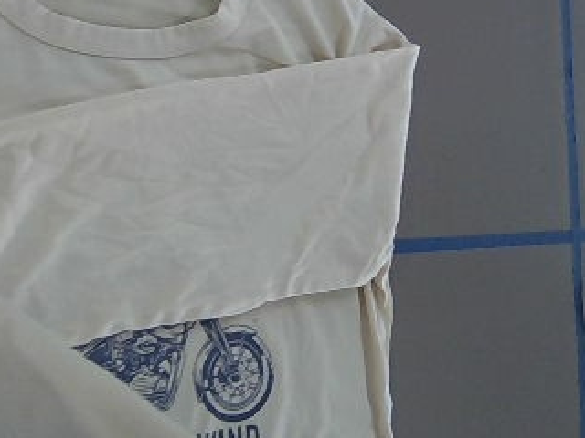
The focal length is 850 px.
[INFO] extra camera distance pixel (289, 13) compared to pixel (57, 90): 8.2cm.
[INFO] distance from camera to pixel (75, 243): 44.7cm.
[INFO] range to pixel (92, 265): 44.9cm.
[INFO] depth reading for pixel (412, 205): 59.2cm.
[INFO] depth at pixel (448, 307): 60.9cm.
